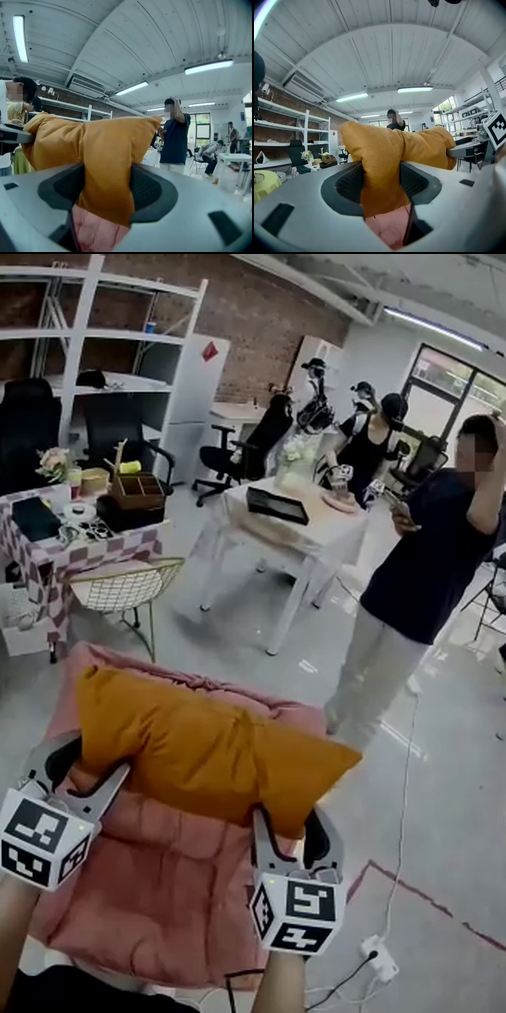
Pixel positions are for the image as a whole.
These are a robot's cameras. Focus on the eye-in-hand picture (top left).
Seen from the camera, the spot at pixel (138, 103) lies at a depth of 4.404 metres.
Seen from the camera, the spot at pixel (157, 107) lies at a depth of 4.338 metres.
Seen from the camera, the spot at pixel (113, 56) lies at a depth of 1.511 metres.
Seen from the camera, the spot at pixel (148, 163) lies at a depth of 1.453 metres.
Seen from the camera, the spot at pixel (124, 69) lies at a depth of 1.992 metres.
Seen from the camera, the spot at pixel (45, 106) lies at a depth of 1.752 metres.
